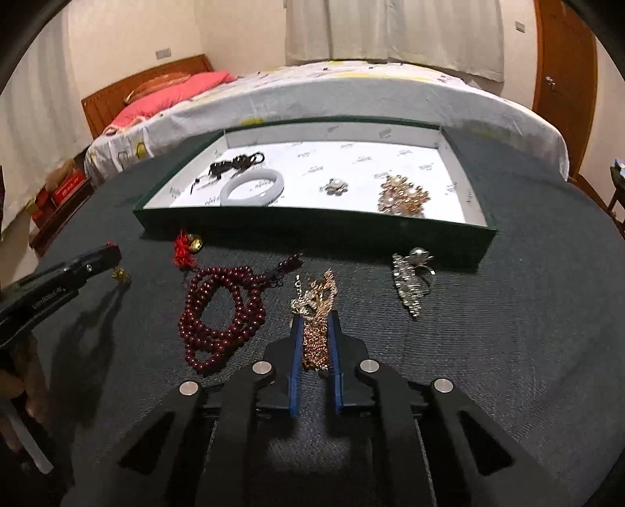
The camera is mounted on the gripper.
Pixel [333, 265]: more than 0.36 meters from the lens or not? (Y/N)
N
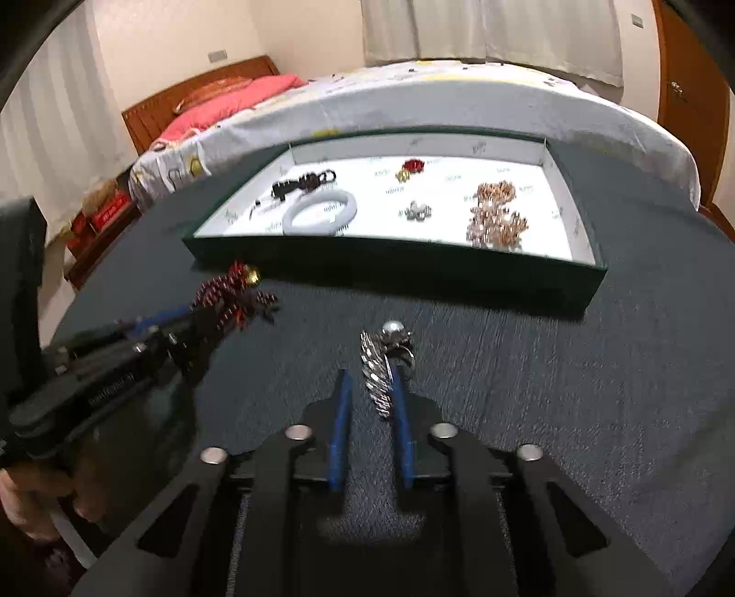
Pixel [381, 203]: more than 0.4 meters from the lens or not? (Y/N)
N
